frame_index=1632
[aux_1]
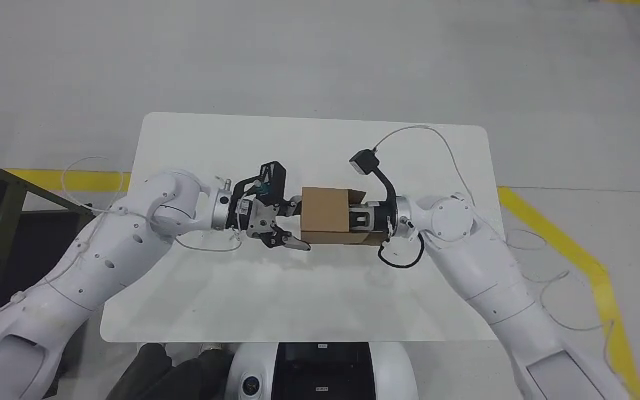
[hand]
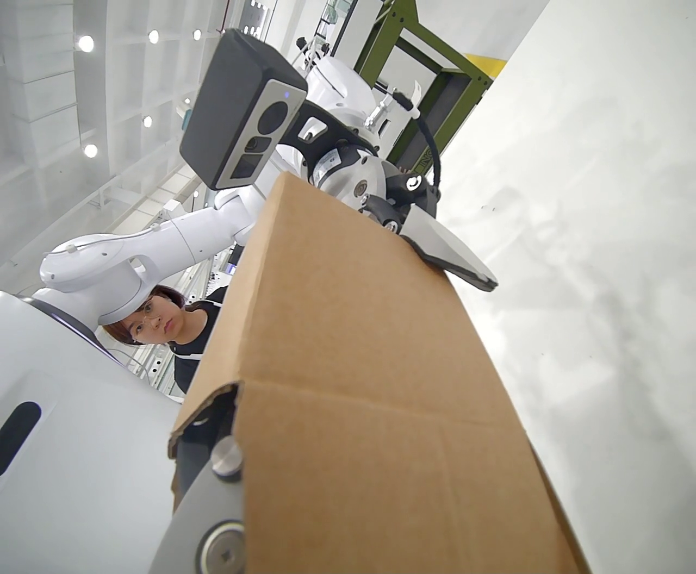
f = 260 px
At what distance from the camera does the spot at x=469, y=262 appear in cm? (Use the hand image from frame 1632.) ~11.2 centimeters
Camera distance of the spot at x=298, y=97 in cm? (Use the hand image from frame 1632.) ~12.0 centimeters
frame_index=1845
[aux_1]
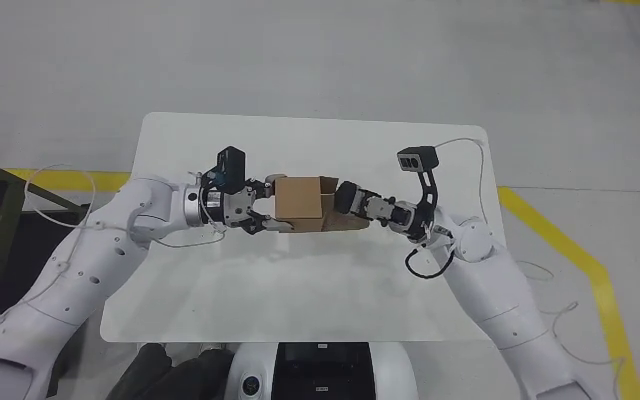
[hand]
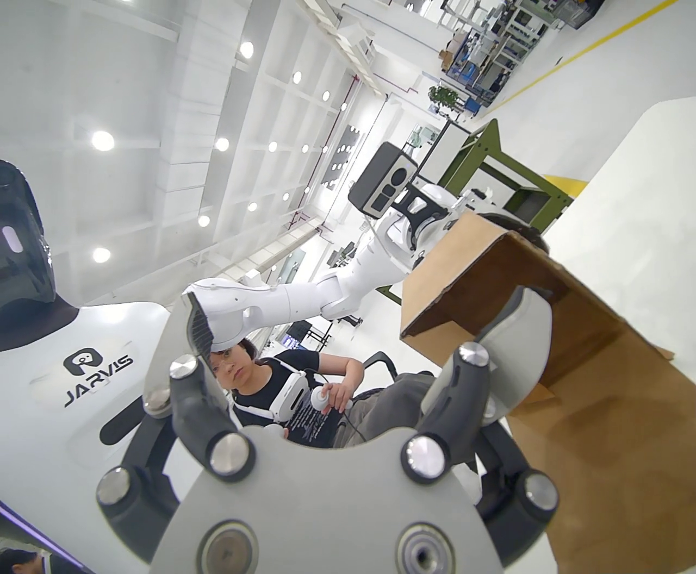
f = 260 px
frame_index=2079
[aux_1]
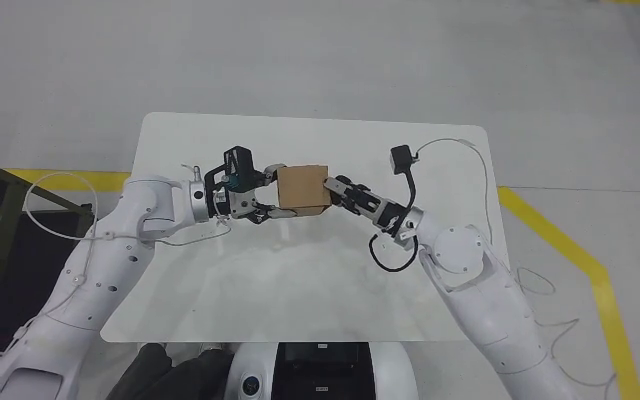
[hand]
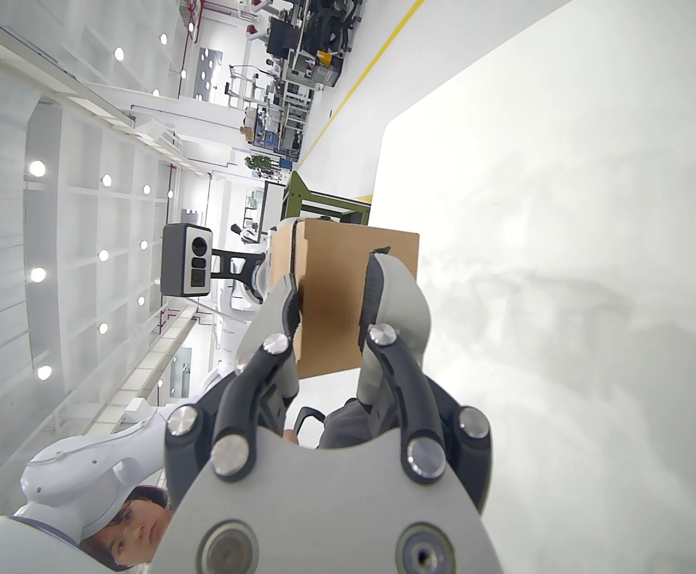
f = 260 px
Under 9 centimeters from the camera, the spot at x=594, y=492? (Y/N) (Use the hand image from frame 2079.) N
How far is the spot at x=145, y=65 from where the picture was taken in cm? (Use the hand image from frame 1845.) ~287.5 centimeters
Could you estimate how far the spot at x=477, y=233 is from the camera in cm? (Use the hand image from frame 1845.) ~15.1 centimeters
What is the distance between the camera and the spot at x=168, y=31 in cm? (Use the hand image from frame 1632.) ~354.9 centimeters
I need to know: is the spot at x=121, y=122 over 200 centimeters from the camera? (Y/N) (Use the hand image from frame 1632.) Y
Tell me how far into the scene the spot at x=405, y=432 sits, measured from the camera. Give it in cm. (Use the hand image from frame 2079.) ~6.1 centimeters
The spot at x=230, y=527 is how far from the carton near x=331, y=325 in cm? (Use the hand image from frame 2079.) ~10.1 centimeters
